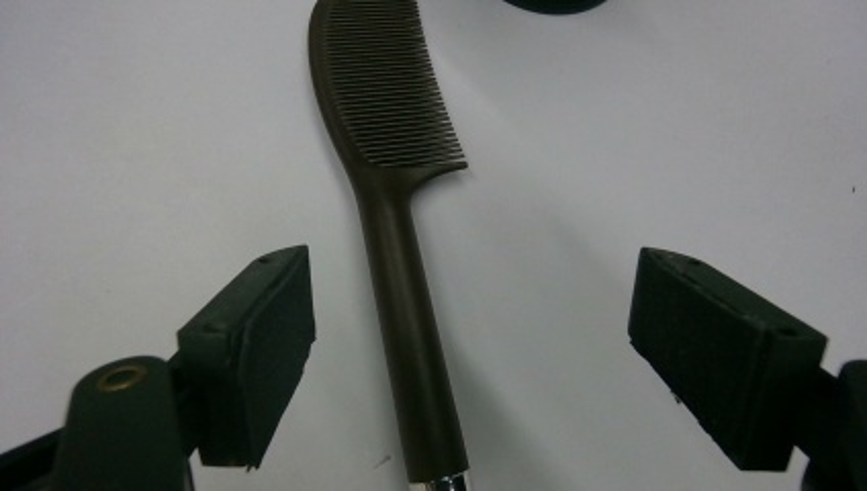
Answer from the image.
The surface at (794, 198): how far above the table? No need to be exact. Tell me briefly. Relative to the table, the height of the surface at (794, 198) is 0 mm.
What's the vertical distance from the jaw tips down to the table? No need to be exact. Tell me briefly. The fingertips are 53 mm off the table.
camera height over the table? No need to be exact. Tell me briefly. The lens's height over the table is 161 mm.
